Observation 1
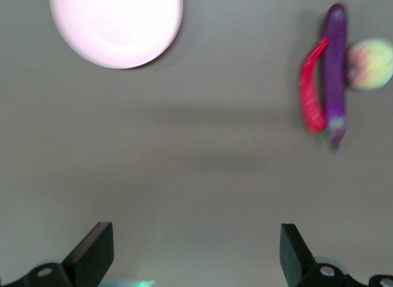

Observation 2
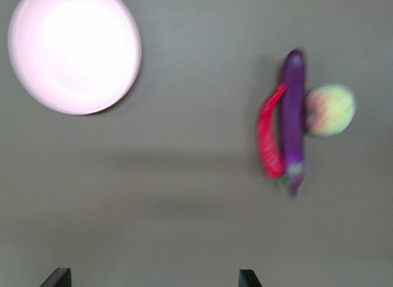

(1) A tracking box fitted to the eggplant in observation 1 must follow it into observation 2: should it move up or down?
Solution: Down.
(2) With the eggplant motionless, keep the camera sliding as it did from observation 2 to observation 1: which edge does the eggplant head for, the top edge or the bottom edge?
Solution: The top edge.
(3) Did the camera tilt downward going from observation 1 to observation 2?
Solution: No.
